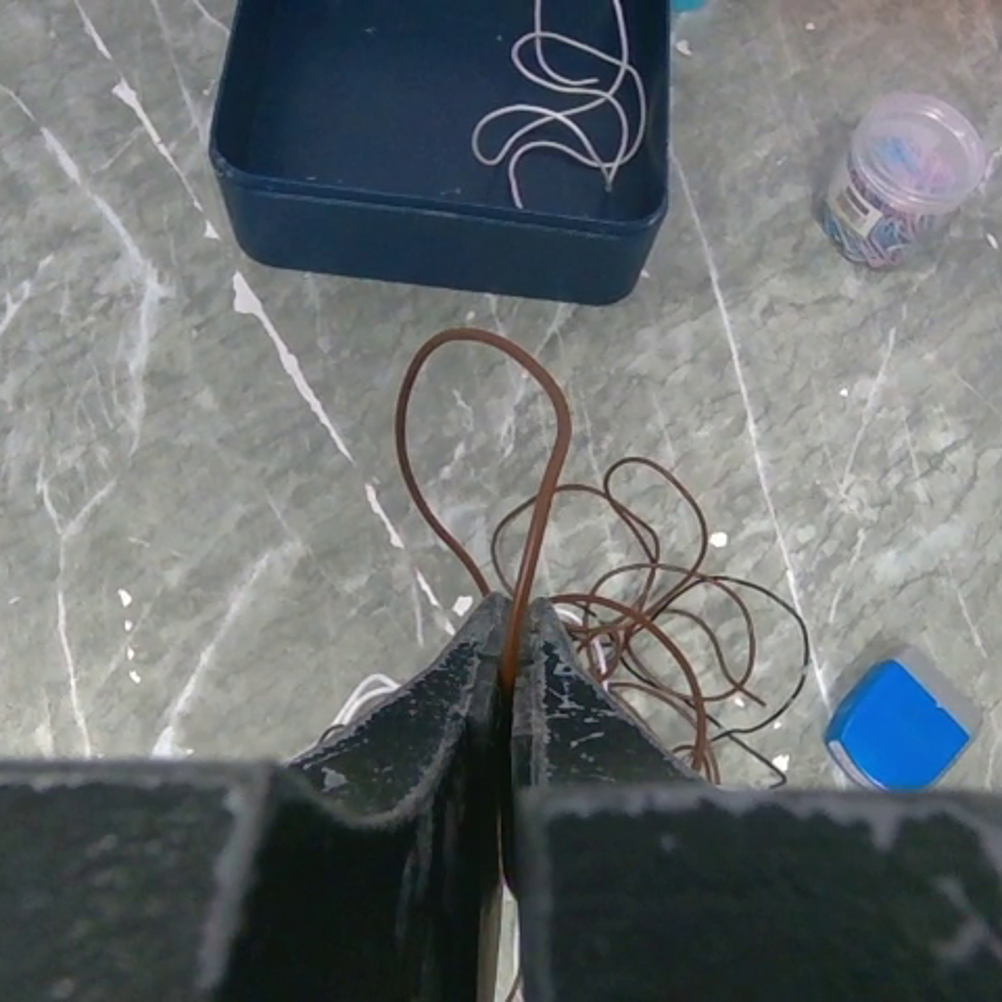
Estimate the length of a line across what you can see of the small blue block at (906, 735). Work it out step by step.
Real size ≈ 4.6 cm
Edges: (855, 689), (945, 770)
Size in pixels = √((945 - 855)² + (770 - 689)²) = 121 px
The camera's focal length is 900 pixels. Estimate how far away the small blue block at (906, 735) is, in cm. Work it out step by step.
Depth = focal length × real size / size in pixels = 900 × 4.6 / 121 = 34.2 cm
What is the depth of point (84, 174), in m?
0.395
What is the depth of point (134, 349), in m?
0.374
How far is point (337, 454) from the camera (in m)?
0.373
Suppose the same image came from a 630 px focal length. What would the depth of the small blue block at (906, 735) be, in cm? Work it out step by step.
Depth = focal length × real size / size in pixels = 630 × 4.6 / 121 = 24.0 cm
